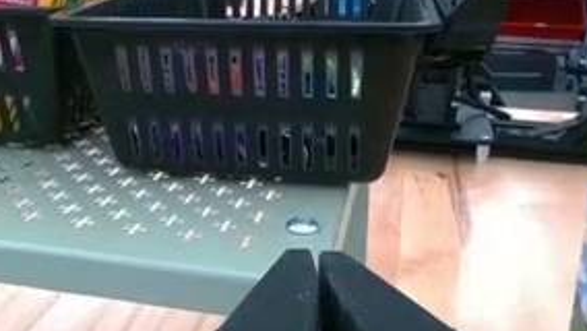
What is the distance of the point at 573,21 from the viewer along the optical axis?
3.74 m

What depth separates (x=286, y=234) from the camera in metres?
0.19

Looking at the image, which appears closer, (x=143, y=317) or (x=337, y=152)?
(x=337, y=152)

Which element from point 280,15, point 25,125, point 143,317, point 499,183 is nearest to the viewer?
point 25,125

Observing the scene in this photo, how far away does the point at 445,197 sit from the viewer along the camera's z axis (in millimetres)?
584

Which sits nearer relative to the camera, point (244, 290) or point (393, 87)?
point (244, 290)

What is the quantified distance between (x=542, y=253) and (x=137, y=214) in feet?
1.25

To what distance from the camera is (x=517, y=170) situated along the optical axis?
2.113 ft

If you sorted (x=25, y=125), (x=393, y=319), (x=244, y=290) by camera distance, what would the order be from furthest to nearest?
(x=25, y=125) > (x=244, y=290) > (x=393, y=319)

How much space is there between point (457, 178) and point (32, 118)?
461 millimetres

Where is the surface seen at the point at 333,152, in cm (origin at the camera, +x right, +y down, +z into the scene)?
(1.2, -0.4, 20.8)

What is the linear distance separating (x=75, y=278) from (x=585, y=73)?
3823mm

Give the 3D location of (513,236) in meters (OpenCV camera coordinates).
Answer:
(0.167, 0.055, 0.520)

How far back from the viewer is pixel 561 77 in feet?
12.09

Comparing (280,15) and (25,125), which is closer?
(25,125)

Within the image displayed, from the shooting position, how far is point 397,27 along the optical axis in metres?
0.18

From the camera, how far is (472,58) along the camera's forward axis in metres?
0.67

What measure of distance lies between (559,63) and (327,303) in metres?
3.90

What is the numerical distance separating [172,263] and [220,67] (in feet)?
0.20

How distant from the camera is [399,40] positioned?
0.606ft

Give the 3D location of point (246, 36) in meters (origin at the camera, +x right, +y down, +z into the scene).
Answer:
(-0.013, -0.036, 0.189)

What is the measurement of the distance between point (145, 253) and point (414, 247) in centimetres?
35.4

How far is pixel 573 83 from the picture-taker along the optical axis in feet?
12.03
